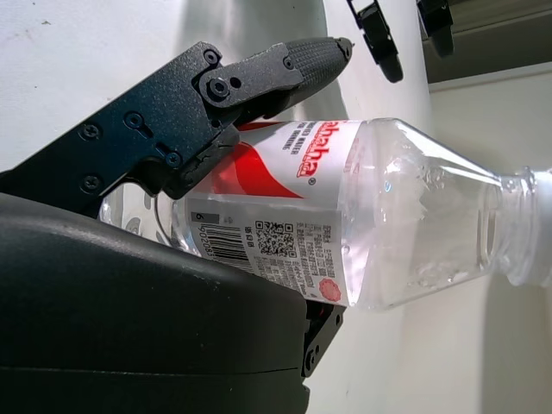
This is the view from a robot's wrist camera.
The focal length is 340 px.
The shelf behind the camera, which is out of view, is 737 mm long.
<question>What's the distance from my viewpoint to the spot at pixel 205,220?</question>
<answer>Roughly 4.1 inches.</answer>
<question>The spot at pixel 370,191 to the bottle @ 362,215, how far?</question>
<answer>Roughly 0.3 inches.</answer>
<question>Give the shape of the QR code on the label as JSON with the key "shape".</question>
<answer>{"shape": "square"}</answer>
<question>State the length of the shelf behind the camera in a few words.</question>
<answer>737 mm</answer>
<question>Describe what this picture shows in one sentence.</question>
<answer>A black robotic gripper holds a clear bottle with a red and white label, lying sideways in the view against a pale background.</answer>
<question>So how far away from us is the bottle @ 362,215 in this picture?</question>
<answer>Roughly 3.5 inches.</answer>
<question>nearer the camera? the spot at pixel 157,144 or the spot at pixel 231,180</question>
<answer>The spot at pixel 157,144.</answer>
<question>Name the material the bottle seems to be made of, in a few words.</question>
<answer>Clear plastic</answer>
